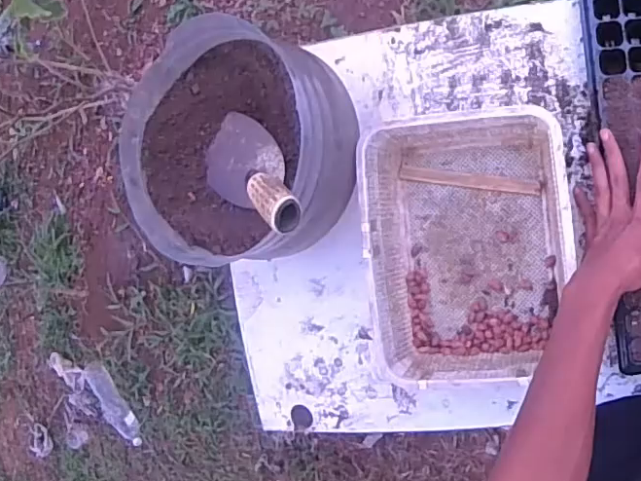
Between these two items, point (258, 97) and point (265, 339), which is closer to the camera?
point (258, 97)

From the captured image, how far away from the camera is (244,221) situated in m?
0.646

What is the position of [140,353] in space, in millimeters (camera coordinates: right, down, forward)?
(-649, 384, 1980)

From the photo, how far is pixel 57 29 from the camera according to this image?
2003mm

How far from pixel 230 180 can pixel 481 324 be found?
1.078ft

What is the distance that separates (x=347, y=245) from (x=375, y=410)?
21.5 cm

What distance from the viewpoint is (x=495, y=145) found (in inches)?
25.96

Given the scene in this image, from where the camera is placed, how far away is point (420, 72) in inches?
27.52

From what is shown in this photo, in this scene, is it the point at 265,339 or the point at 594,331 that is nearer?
the point at 594,331

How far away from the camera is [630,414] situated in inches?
20.83

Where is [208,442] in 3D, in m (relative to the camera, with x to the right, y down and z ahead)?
(-0.423, 0.652, 1.909)

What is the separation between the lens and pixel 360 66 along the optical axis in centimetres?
73.3

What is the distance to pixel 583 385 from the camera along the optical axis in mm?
432

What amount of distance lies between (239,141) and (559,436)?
0.444 meters

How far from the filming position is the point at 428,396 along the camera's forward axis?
728mm

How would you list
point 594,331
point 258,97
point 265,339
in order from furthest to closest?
point 265,339
point 258,97
point 594,331

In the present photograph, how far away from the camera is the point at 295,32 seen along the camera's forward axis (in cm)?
147.7

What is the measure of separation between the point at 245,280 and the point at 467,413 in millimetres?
340

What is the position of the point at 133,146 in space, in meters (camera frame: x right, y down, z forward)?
(-0.224, -0.096, 0.668)

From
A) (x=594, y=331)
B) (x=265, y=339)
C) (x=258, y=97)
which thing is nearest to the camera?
(x=594, y=331)

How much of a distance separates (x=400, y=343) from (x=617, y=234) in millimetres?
279

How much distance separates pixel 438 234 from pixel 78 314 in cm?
182.4
